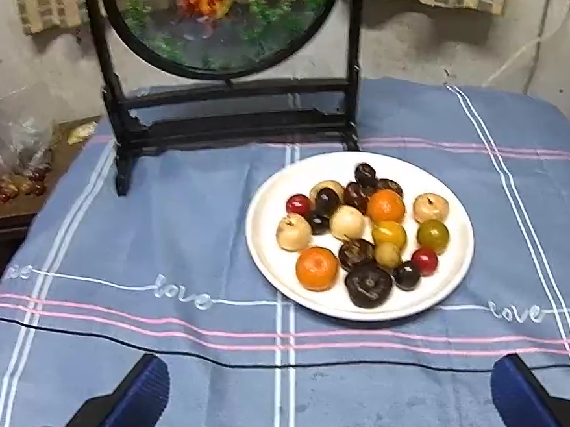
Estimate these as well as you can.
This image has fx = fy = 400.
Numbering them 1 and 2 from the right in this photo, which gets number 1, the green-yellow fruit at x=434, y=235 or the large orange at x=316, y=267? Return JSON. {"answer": "the green-yellow fruit"}
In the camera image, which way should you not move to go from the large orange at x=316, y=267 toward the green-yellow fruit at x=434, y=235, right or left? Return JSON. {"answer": "left"}
